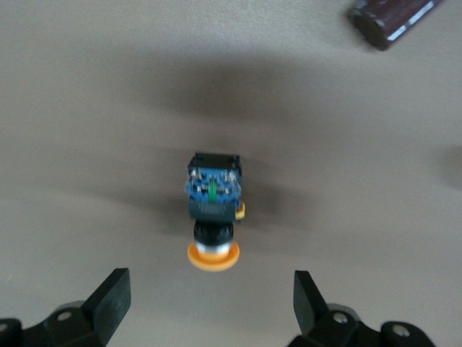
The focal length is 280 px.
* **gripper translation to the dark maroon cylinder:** 85 millimetres to the right, then 138 millimetres up, then 11 millimetres back
